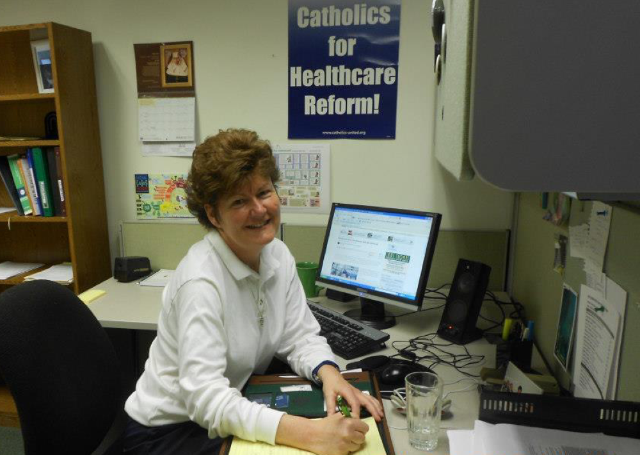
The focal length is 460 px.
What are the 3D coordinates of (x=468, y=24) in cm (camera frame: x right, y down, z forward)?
(16, -23, 52)

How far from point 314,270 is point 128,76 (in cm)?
129

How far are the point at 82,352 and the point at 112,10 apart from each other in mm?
1679

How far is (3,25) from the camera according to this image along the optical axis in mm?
2299

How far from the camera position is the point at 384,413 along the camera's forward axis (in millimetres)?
1115

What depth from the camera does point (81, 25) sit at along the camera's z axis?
2.21 m

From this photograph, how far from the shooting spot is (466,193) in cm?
205

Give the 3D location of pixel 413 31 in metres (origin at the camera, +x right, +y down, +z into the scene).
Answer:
(0.39, -0.83, 1.97)

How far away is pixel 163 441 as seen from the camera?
3.75ft

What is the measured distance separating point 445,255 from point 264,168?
1.13m

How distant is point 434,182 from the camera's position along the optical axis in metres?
2.07

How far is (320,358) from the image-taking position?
4.14 feet

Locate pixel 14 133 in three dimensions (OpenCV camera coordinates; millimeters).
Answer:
(-1554, -477, 2359)

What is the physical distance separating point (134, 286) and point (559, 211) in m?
1.74

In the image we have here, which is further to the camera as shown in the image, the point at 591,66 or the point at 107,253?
the point at 107,253

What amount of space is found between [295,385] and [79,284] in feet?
4.63

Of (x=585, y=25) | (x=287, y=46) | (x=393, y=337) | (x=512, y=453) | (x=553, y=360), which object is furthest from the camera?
(x=287, y=46)

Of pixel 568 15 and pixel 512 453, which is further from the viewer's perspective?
pixel 512 453

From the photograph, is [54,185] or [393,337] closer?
[393,337]

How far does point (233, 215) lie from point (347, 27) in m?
1.21

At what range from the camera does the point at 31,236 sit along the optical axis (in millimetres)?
2441

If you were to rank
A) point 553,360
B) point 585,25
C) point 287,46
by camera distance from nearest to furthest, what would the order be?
point 585,25 → point 553,360 → point 287,46

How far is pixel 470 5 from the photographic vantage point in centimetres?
51
